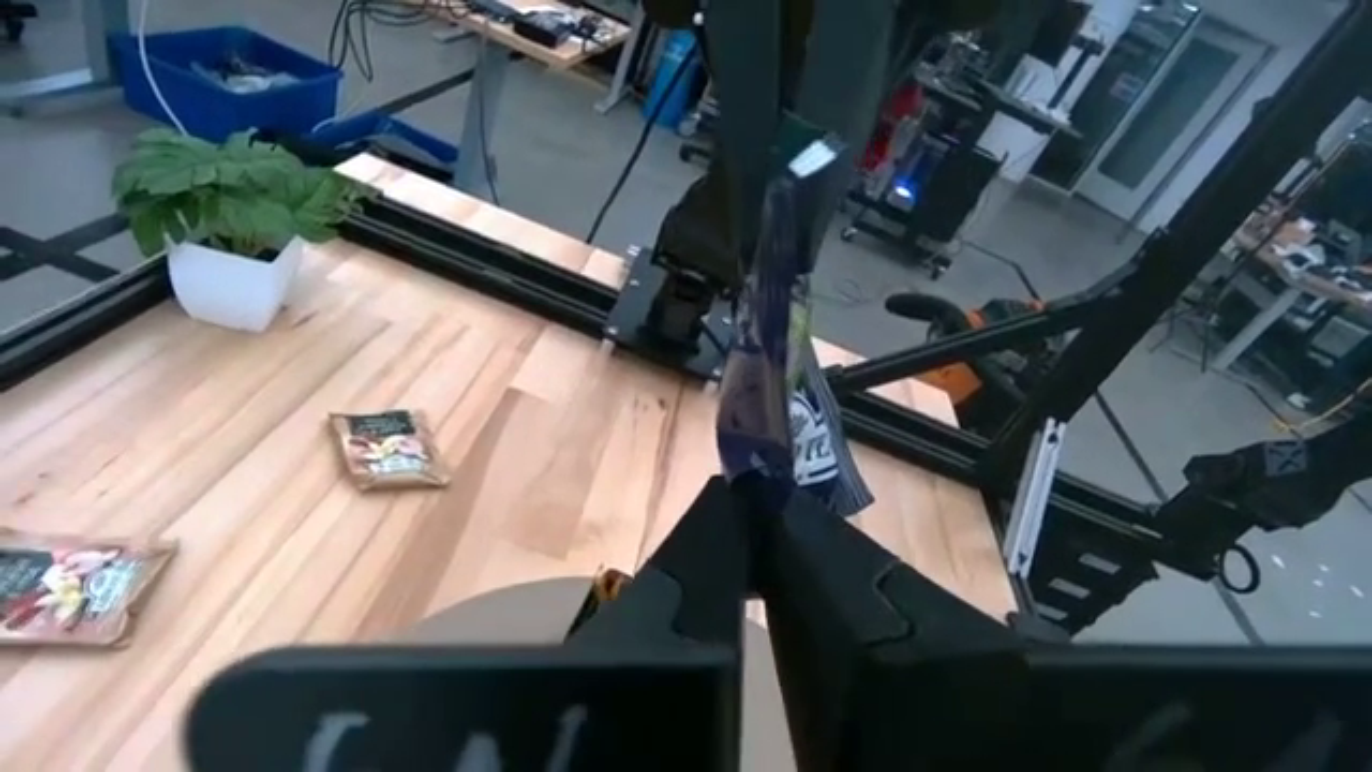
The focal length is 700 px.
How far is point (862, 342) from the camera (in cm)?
288.7
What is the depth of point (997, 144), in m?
3.645
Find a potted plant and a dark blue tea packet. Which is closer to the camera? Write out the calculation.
Potted plant: pixel (226, 204), depth ≈ 44.1 cm
Dark blue tea packet: pixel (768, 363), depth ≈ 9.8 cm
Comparison: 9.8 < 44.1
Answer: dark blue tea packet
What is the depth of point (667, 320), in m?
0.663
